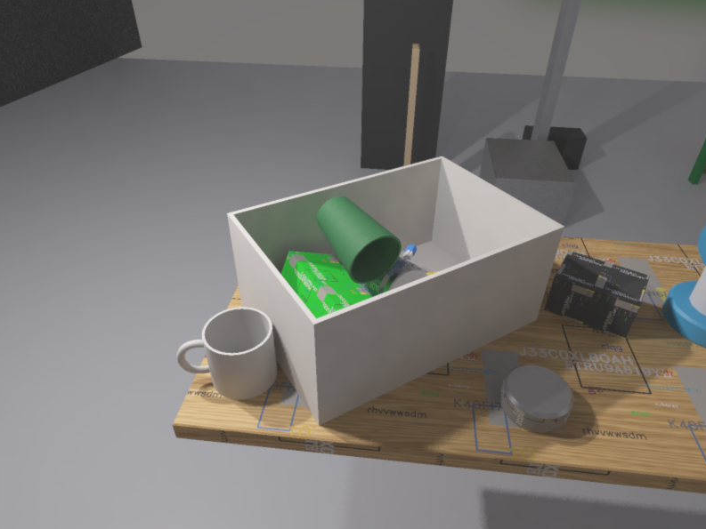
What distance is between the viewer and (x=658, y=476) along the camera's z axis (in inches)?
23.00

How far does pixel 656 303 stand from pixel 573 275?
17.2 centimetres

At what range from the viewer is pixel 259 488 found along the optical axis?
1.50 metres

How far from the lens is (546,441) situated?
616mm

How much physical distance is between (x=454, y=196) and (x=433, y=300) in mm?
300

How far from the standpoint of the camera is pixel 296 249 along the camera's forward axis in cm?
80.0

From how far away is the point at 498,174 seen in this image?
257.7 cm

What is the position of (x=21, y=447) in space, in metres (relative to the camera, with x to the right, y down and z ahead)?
(-1.037, 0.574, 1.603)

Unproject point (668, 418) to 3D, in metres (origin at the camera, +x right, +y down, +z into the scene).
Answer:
(0.397, 0.194, 0.645)

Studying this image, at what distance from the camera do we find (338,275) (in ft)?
2.47

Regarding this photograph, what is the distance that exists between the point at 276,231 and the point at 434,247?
1.049 feet

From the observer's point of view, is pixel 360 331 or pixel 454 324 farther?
pixel 454 324

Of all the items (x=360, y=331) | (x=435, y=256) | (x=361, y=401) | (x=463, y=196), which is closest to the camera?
(x=360, y=331)

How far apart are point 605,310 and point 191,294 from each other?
1811mm

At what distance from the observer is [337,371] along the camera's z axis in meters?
0.59

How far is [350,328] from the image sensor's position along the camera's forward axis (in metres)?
0.56

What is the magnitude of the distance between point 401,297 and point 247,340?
0.25 metres

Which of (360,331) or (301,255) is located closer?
(360,331)

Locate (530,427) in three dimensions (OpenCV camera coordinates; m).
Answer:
(0.215, 0.198, 0.621)

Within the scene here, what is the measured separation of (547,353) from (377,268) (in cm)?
27.4

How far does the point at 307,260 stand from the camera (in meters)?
0.76

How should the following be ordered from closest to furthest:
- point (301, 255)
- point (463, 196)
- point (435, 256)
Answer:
point (301, 255), point (463, 196), point (435, 256)
